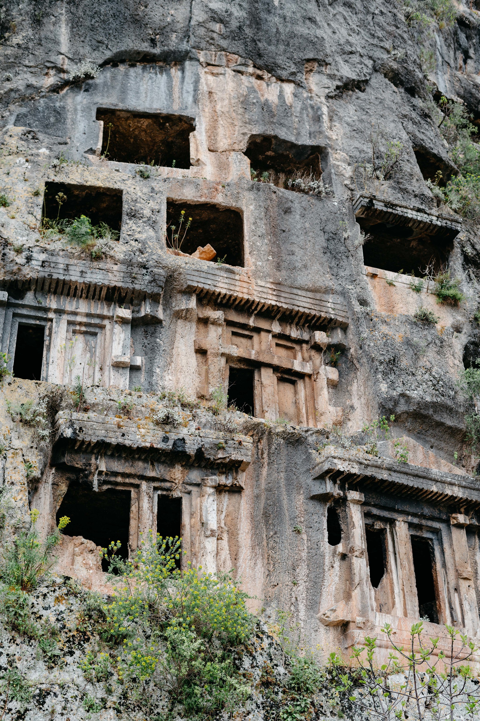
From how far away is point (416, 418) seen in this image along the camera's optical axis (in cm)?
1741

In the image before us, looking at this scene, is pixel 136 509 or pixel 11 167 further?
pixel 11 167

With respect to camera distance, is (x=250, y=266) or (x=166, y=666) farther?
(x=250, y=266)

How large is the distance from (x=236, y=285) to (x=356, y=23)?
9.18 m

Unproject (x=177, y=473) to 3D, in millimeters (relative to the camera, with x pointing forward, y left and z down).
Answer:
(13656, 946, 1716)

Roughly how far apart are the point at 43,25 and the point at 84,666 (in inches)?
595

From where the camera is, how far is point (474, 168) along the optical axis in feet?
76.1

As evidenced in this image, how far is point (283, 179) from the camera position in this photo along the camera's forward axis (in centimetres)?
2041

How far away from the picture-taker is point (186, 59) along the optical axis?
67.4 feet

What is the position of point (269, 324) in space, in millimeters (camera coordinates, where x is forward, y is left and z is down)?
(18109, -595, -732)

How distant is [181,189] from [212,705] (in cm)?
1106

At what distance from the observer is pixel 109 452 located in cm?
1330

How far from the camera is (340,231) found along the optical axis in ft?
63.1

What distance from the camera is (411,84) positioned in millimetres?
22797

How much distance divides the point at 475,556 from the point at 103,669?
26.3 ft

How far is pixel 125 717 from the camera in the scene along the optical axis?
961cm

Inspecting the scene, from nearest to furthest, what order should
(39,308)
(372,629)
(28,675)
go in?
1. (28,675)
2. (372,629)
3. (39,308)

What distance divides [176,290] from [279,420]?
344 cm

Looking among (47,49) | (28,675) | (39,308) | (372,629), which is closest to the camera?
(28,675)

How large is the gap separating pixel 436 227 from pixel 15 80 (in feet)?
31.7

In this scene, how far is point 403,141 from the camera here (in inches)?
843

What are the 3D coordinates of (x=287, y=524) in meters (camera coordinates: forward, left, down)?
(14.18, -0.75, 2.58)
